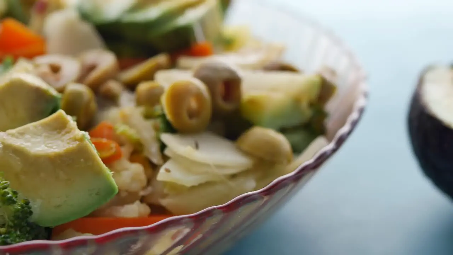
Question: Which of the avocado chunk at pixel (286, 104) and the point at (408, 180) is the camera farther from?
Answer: the point at (408, 180)

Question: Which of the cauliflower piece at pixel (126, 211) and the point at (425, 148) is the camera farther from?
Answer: the point at (425, 148)

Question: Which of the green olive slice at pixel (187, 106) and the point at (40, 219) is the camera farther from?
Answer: the green olive slice at pixel (187, 106)

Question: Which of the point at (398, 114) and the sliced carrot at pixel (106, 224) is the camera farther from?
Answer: the point at (398, 114)

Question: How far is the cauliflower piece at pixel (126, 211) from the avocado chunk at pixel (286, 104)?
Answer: ~3 inches

